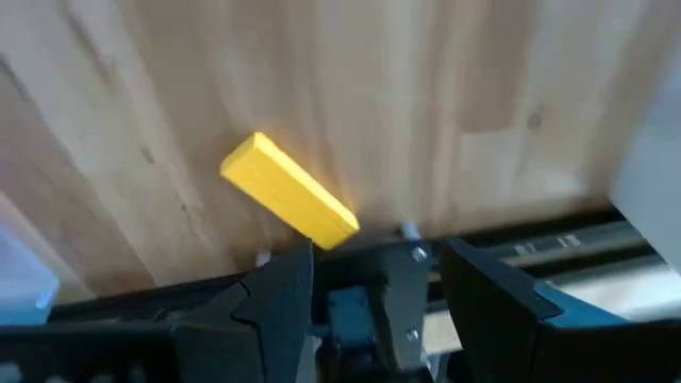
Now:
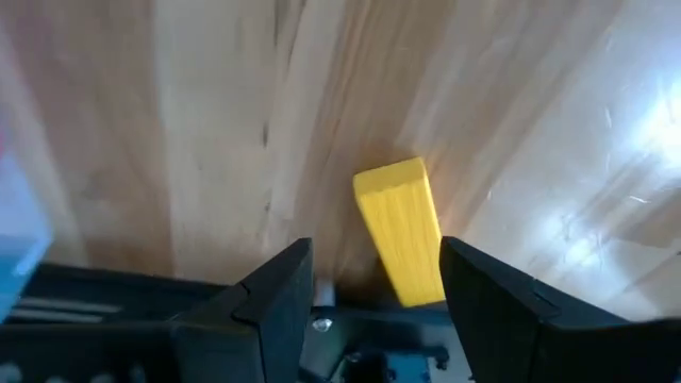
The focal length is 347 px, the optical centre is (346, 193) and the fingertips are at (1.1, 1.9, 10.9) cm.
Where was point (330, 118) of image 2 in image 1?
[176, 125]
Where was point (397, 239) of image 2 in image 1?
[273, 195]
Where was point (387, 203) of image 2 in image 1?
[244, 170]
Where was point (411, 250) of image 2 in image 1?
[289, 200]
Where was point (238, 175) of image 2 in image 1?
[149, 189]
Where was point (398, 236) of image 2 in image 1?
[271, 193]
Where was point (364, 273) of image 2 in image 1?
[286, 235]
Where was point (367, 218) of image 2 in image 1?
[240, 186]
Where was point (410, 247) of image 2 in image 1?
[286, 198]
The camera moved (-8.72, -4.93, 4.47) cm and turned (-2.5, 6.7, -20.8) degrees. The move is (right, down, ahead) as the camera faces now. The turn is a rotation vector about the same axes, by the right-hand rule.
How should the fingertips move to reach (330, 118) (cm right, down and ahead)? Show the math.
Same point in image 1: (176, 125)
Lens distortion: small
With the camera's turn undone = (176, 125) rotated by (2.5, -6.7, 20.8) degrees = (162, 36)
Parallax in x = 162 − 330 = -168 px
Pixels from centre = 162 − 346 = -184 px
Depth = (focal length × move right − pixels from centre × move ahead) ÷ parallax = (347 × (-8.72) − (-184) × 4.47) ÷ (-168) = (-3025.84 − (-822.48)) ÷ (-168) = -2203.36 ÷ (-168) = 13.1 cm
Right of the camera = (x − centre x) × depth ÷ focal length = (330 − 346) × 13.1 ÷ 347 = -0.6 cm
Down from the camera = (y − centre y) × depth ÷ focal length = (118 − 193) × 13.1 ÷ 347 = -2.8 cm
Offset = (right, down, depth) − fingertips = (-0.6, -2.8, 13.1) − (1.1, 1.9, 10.9) = (-1.7, -4.7, 2.2) cm
Between the fingers? no
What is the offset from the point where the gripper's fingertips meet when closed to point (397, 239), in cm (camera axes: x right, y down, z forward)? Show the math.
Same point in image 1: (273, 195)
Lens distortion: small
With the camera's turn undone = (273, 195) rotated by (2.5, -6.7, 20.8) degrees = (237, 146)
Parallax in x = 237 − 397 = -160 px
Pixels from centre = 237 − 346 = -109 px
Depth = (focal length × move right − pixels from centre × move ahead) ÷ parallax = (347 × (-8.72) − (-109) × 4.47) ÷ (-160) = (-3025.84 − (-487.23)) ÷ (-160) = -2538.61 ÷ (-160) = 15.9 cm
Right of the camera = (x − centre x) × depth ÷ focal length = (397 − 346) × 15.9 ÷ 347 = 2.3 cm
Down from the camera = (y − centre y) × depth ÷ focal length = (239 − 193) × 15.9 ÷ 347 = 2.1 cm
Offset = (right, down, depth) − fingertips = (2.3, 2.1, 15.9) − (1.1, 1.9, 10.9) = (1.2, 0.2, 5.0) cm
Between the fingers? no
